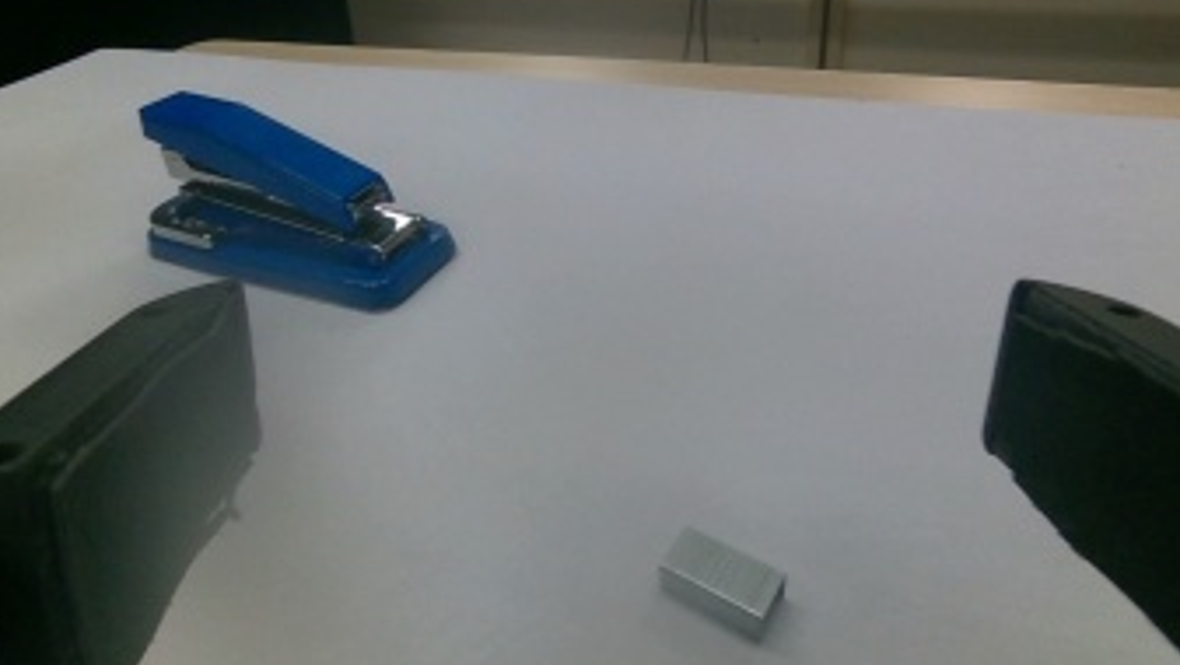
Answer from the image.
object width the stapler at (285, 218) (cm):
5.7
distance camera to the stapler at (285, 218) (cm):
29.1
